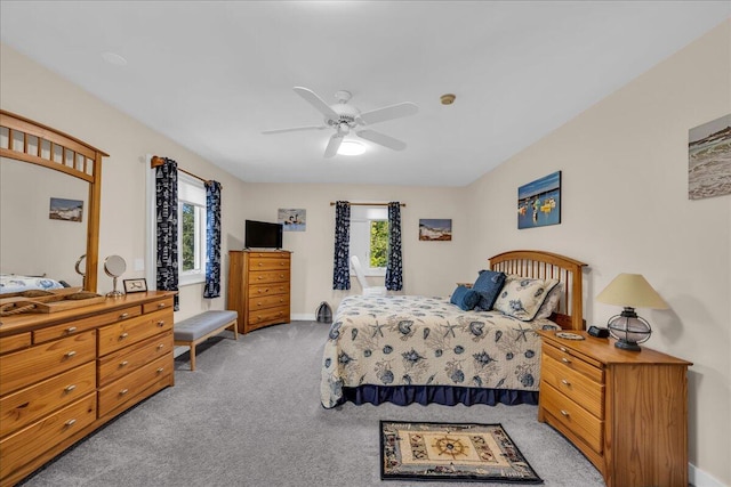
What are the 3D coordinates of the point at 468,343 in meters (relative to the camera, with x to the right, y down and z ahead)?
(0.89, 0.87, 2.73)

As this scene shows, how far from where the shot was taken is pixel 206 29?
1798 millimetres

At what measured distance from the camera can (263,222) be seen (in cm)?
546

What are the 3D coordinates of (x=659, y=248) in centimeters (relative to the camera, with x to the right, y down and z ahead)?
(188, 3, 203)

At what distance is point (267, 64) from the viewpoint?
2111mm

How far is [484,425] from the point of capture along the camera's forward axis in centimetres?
238

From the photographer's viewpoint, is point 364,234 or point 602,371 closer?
point 602,371

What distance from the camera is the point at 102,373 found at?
7.18ft

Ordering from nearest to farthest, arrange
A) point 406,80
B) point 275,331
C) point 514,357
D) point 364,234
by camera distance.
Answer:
point 406,80
point 514,357
point 275,331
point 364,234

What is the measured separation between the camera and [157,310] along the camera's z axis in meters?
2.80

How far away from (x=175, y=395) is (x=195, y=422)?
1.97 feet

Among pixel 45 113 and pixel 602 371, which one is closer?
pixel 602 371

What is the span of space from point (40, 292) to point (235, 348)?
7.51 ft

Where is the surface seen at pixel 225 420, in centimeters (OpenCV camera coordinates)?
(-106, 134, 240)

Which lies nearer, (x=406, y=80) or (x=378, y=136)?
(x=406, y=80)

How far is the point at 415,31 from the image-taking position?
5.82 ft

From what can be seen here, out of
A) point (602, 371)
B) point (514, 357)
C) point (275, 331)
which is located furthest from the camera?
point (275, 331)

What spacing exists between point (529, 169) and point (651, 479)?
2.90m

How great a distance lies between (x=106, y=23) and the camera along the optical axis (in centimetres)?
177

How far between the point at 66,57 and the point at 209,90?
850 mm

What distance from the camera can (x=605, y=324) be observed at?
247 centimetres

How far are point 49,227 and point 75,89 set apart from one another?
1120mm

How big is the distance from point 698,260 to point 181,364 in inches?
177
